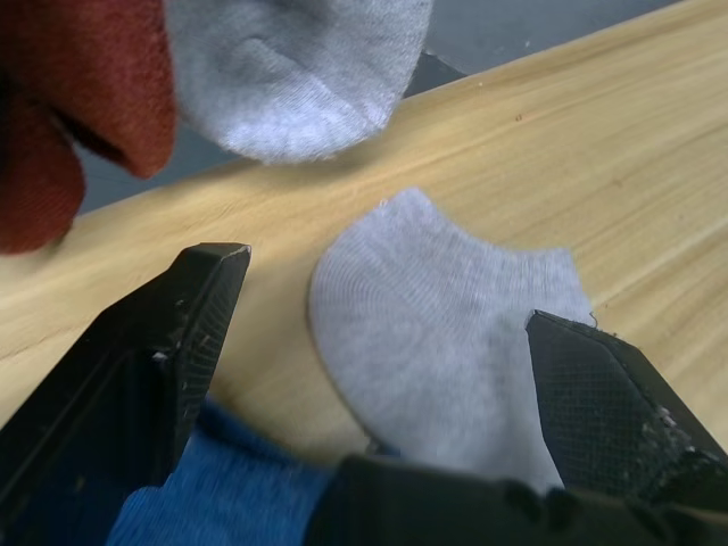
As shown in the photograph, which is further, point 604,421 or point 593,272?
point 593,272

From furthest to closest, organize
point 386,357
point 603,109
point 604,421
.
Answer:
point 603,109 → point 386,357 → point 604,421

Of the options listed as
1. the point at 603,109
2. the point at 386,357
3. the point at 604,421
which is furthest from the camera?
the point at 603,109

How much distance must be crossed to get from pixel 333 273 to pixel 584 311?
0.259 feet

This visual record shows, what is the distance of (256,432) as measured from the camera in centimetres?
11.1

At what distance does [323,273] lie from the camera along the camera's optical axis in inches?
5.16

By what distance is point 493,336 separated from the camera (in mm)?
126

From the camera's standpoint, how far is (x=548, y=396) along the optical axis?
0.313 ft

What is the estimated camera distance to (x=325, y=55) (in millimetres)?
118

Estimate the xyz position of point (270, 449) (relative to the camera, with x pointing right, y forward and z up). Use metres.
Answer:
(-0.021, 0.102, -0.040)

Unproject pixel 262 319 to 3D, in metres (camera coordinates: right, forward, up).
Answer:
(-0.028, 0.126, -0.012)

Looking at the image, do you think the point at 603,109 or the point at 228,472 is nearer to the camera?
the point at 228,472

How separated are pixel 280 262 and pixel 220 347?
0.055m

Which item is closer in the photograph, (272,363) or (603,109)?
(272,363)

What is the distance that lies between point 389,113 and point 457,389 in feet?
0.259

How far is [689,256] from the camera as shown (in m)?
0.155

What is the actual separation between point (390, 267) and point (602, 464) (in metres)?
0.073

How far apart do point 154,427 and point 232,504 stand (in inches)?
1.45

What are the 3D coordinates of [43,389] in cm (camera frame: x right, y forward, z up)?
(-4.1, 5.7, -1.5)

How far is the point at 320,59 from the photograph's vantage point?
11.9 centimetres

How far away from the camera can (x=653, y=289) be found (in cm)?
14.8

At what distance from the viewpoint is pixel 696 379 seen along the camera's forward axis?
0.134 metres

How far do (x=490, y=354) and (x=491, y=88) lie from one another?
0.375 feet
